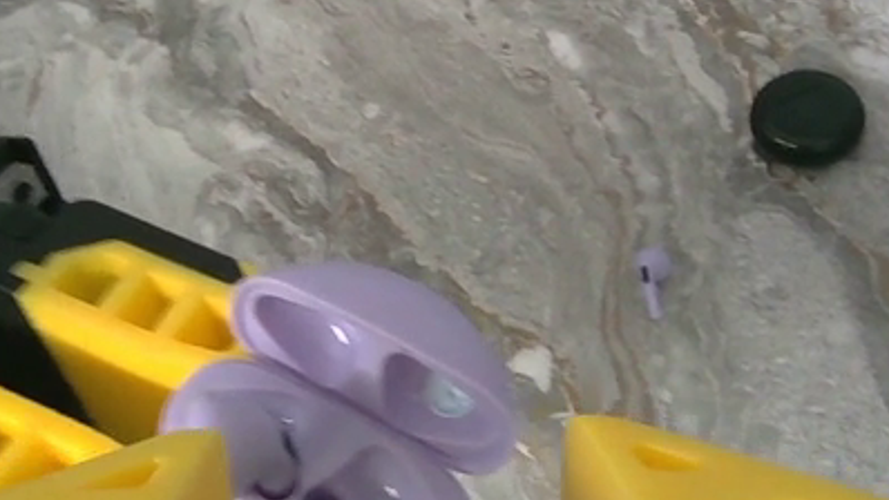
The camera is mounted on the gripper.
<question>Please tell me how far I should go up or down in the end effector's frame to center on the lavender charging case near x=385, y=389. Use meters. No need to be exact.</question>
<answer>Down: 0.02 meters</answer>
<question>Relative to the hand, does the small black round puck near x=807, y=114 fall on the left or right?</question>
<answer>Right</answer>
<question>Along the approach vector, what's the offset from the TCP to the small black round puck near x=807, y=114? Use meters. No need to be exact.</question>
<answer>0.29 meters</answer>
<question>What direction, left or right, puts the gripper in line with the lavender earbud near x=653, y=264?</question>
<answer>Right</answer>
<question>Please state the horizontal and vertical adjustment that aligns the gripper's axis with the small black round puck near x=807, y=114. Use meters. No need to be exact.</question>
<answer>Right: 0.19 meters and down: 0.09 meters</answer>
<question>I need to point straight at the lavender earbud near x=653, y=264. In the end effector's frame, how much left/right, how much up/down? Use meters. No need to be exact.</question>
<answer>Right: 0.12 meters and down: 0.15 meters</answer>
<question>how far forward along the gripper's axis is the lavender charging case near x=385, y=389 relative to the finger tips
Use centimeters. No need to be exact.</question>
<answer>3 centimeters</answer>
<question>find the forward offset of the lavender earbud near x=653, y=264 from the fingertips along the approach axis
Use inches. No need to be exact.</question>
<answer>10 inches</answer>
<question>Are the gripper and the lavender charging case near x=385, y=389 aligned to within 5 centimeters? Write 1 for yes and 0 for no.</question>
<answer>1</answer>
